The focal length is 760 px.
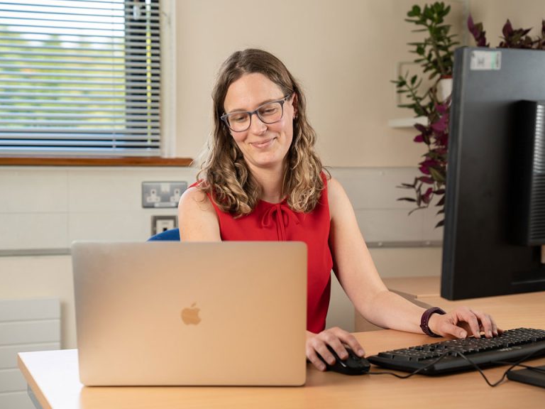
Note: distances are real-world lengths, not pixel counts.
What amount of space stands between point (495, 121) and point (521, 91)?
0.06m

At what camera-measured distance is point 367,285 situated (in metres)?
2.00

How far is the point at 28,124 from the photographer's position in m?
3.00

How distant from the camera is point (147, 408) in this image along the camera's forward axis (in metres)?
1.18

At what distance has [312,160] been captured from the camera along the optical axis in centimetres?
216

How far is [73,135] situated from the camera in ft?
10.0

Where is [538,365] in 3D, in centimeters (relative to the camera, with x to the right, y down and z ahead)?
(50, 30, 142)

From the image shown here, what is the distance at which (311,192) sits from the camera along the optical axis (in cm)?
208

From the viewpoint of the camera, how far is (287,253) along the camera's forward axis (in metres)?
1.23

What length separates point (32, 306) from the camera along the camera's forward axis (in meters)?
2.90

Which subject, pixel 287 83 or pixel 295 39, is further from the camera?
pixel 295 39

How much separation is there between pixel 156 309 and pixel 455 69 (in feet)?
1.97

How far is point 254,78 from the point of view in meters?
2.03

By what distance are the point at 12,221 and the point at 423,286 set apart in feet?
5.25

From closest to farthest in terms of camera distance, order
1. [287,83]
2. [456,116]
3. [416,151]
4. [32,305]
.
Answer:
[456,116] < [287,83] < [32,305] < [416,151]

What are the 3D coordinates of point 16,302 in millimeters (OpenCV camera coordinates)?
(-964, 371, 2880)

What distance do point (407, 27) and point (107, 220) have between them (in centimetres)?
159

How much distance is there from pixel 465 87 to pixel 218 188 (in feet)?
3.29

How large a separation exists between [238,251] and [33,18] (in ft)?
6.89

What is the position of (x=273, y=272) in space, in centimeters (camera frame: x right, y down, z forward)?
(0, 11, 123)

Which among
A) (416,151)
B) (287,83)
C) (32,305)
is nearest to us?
(287,83)

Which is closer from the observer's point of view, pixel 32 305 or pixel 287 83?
pixel 287 83

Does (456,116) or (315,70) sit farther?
(315,70)
